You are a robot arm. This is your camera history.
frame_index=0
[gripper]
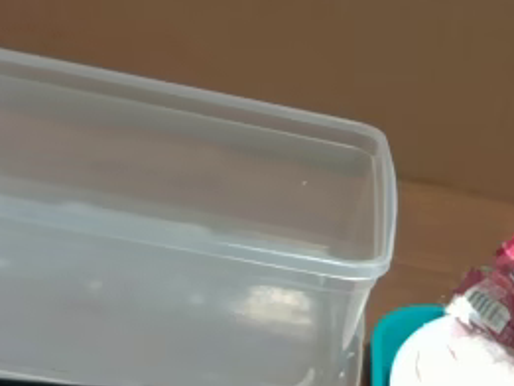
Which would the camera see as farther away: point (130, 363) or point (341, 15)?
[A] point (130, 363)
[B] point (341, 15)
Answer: B
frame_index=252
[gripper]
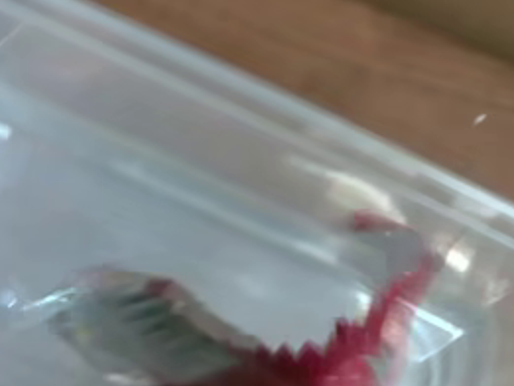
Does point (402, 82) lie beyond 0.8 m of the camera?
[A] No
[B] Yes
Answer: A
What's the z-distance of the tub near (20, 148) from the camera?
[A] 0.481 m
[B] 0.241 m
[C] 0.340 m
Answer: C
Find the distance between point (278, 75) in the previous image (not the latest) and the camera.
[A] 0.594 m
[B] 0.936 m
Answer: A
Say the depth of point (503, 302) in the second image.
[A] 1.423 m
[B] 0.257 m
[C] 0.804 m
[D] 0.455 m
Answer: B
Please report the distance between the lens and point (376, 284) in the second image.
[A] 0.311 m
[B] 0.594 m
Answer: A
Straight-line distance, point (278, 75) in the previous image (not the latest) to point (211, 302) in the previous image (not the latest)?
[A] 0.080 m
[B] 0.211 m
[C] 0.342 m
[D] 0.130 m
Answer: C
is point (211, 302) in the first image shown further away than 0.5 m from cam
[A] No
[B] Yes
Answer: A
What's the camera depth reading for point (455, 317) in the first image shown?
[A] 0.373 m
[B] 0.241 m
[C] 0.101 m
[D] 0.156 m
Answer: A
